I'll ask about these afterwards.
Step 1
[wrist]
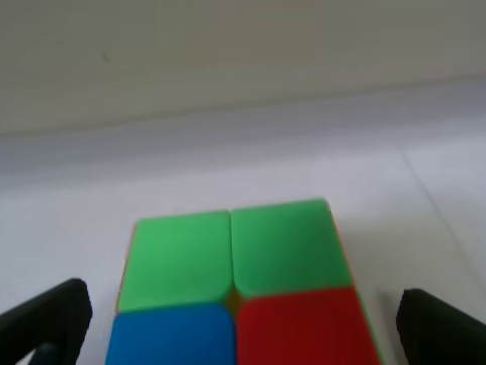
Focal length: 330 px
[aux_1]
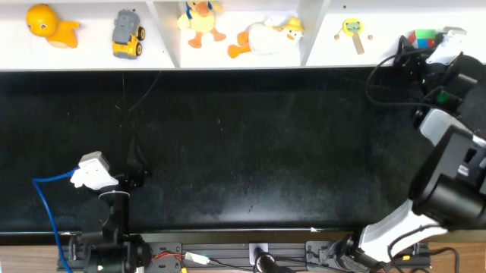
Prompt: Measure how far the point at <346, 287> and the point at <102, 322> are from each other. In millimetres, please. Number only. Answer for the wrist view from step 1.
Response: 100

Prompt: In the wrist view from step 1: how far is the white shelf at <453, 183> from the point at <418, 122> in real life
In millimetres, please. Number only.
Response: 55

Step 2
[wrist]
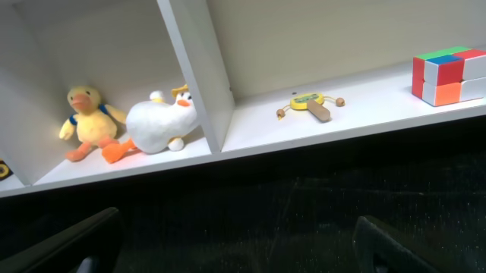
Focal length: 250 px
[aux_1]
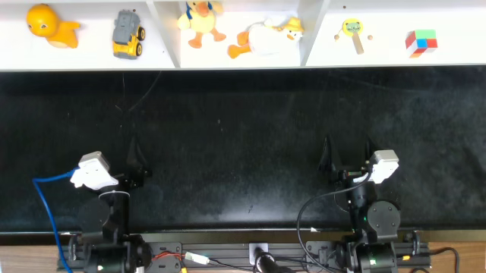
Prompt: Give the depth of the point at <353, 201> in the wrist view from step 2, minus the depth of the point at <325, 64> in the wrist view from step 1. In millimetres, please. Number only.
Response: 88

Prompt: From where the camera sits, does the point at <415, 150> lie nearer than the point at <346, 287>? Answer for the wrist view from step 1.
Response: no

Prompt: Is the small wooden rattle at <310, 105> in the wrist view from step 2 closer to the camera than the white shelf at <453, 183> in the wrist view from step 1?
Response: no

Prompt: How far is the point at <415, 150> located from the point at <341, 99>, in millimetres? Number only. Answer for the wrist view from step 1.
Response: 69

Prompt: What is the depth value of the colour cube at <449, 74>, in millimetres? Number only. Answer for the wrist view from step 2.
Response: 265

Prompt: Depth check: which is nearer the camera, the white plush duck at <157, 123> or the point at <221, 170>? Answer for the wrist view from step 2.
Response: white plush duck at <157, 123>

